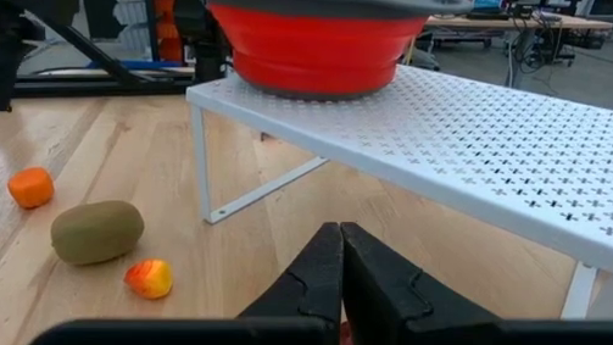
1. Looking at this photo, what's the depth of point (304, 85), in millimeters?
It's 282 millimeters away.
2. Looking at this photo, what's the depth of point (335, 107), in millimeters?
It's 293 millimeters away.
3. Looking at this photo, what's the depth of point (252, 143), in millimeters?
It's 554 millimeters away.
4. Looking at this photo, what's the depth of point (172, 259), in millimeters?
It's 342 millimeters away.
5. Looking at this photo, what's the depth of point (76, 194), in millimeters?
It's 420 millimeters away.
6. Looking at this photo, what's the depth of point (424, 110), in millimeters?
It's 301 millimeters away.
